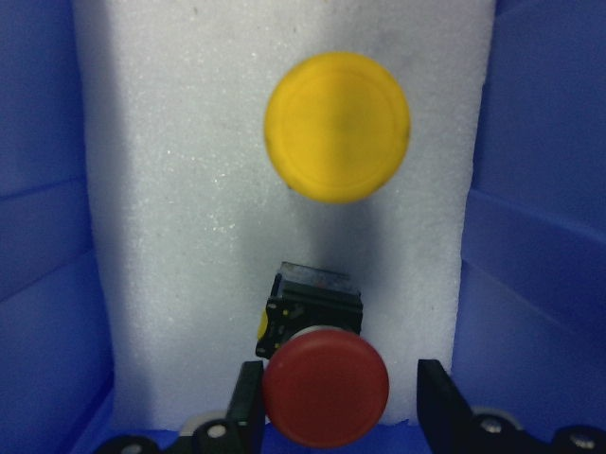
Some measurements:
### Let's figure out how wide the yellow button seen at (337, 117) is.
38 millimeters

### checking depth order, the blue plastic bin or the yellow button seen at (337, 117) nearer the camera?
The yellow button

